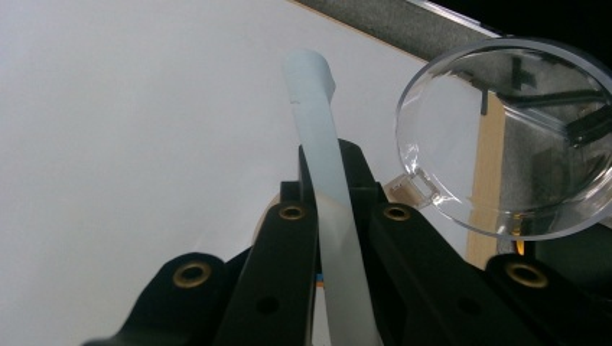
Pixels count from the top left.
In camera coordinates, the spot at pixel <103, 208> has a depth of 21.4 cm.
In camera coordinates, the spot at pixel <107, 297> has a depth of 19.7 cm.
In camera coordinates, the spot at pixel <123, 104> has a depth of 24.1 cm.
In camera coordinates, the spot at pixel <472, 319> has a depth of 5.0 cm.
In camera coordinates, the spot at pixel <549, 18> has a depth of 105.5 cm.
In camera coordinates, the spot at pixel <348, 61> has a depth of 30.8 cm.
